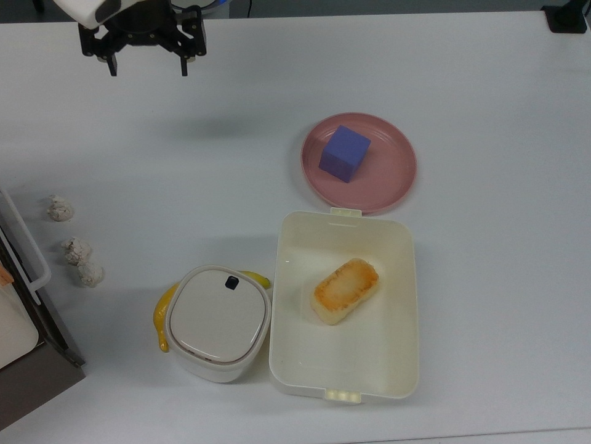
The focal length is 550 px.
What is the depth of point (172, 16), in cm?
64.5
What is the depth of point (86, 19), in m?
0.531
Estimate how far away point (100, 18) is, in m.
0.543
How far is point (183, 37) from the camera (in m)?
0.689
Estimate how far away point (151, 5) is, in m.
0.583
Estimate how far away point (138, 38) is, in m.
0.660
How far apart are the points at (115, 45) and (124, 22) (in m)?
0.069
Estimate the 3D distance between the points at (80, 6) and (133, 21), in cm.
8.0
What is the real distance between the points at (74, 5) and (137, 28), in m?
0.092
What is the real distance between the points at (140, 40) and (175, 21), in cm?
5.2
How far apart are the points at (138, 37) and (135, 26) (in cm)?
5.8
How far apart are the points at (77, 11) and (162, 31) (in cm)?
13.9
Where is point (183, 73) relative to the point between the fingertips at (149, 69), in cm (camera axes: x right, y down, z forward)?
4.6, 0.8, -0.8
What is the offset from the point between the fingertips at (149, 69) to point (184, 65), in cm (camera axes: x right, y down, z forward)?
4.9, 0.1, -2.5
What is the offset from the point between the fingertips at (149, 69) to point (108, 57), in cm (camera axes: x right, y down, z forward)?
-4.5, -0.3, -4.5
